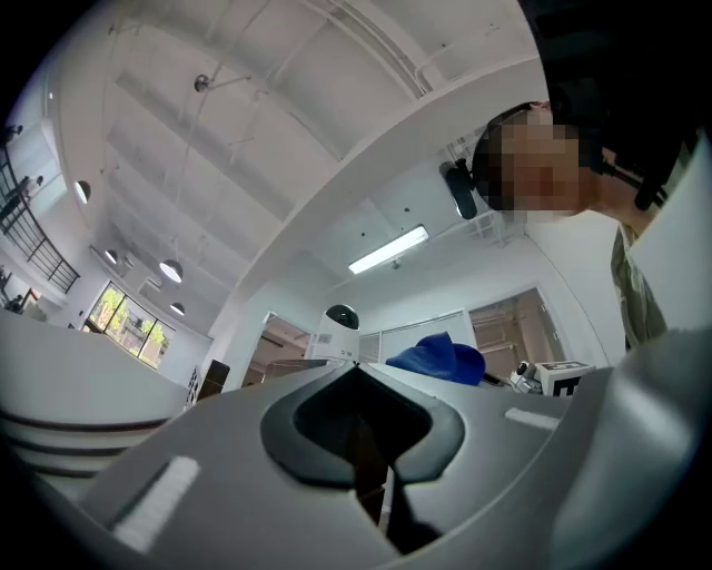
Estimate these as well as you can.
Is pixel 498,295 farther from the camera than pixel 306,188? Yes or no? No
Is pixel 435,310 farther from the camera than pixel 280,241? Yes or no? Yes
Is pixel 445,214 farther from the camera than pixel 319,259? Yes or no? No
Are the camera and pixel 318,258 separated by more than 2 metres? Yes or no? Yes
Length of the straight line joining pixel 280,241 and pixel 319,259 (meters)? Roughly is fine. That's roughly 2.4 metres.
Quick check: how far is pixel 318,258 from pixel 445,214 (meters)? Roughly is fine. That's roughly 2.5 metres.
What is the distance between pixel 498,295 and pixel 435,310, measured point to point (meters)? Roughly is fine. It's about 0.9 metres.
